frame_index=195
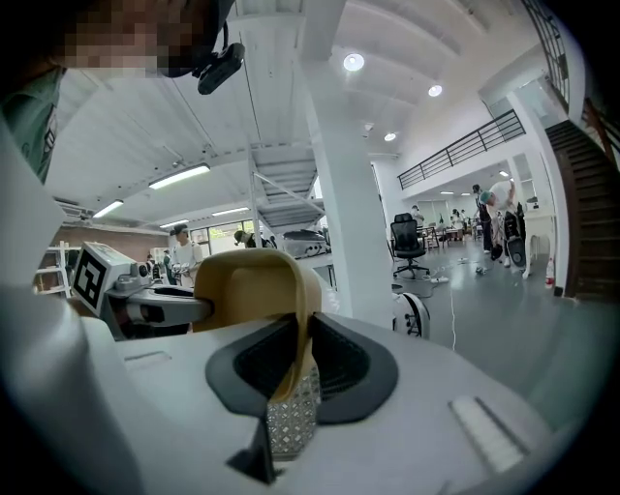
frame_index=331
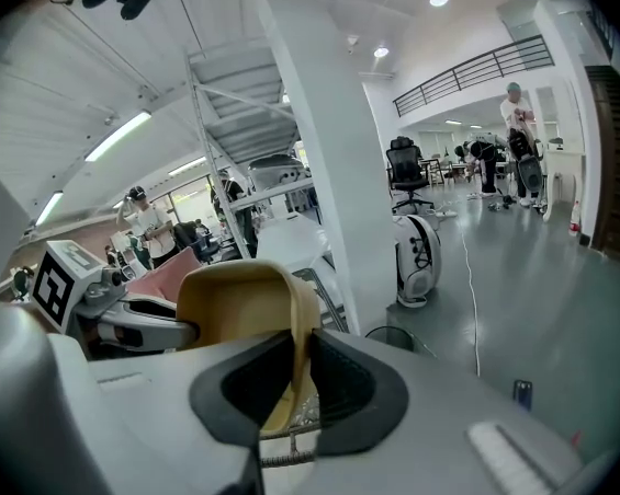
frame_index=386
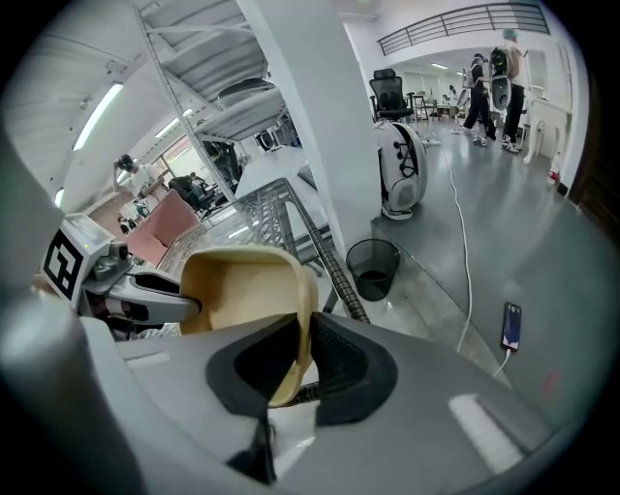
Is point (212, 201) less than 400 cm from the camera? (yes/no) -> yes
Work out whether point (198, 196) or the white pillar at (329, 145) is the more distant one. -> point (198, 196)
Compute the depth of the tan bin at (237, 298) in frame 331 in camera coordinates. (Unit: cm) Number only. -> 16
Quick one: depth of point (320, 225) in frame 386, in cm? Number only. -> 104
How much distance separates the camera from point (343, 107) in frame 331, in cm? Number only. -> 49
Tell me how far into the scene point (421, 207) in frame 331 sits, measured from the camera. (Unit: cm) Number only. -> 208
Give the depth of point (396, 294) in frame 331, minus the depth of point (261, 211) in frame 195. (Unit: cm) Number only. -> -19
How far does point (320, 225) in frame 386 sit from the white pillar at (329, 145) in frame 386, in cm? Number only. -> 63
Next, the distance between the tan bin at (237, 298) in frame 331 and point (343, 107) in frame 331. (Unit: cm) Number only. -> 68
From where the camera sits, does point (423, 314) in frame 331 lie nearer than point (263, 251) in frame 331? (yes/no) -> yes
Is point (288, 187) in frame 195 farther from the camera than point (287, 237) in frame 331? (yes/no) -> yes
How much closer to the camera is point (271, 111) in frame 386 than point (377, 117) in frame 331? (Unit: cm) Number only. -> 390
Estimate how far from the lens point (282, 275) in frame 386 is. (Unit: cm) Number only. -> 14
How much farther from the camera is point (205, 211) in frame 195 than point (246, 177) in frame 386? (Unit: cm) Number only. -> 318
